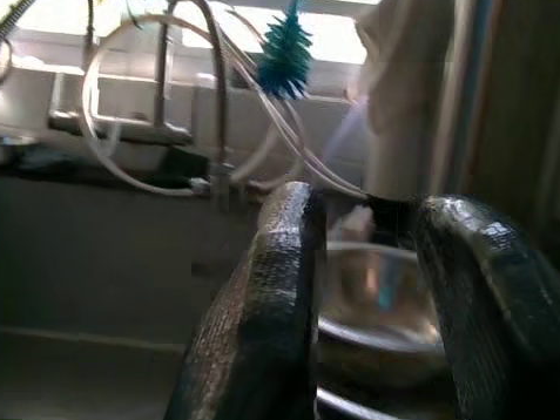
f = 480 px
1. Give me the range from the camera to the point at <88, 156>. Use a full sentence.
In camera coordinates, the point at <88, 156> has a depth of 25.2 inches.
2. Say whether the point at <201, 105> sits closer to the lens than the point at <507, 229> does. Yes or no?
no
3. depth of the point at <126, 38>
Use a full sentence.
The camera's distance to the point at <126, 38> comes out to 23.5 inches.
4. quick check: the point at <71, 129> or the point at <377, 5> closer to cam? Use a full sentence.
Comparing the point at <71, 129> and the point at <377, 5>, the smaller distance from the camera belongs to the point at <377, 5>.
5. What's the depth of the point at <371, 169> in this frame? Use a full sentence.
The z-distance from the camera to the point at <371, 169> is 20.6 inches.
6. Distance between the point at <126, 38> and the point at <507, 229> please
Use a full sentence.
The actual distance between the point at <126, 38> and the point at <507, 229> is close to 24.2 inches.
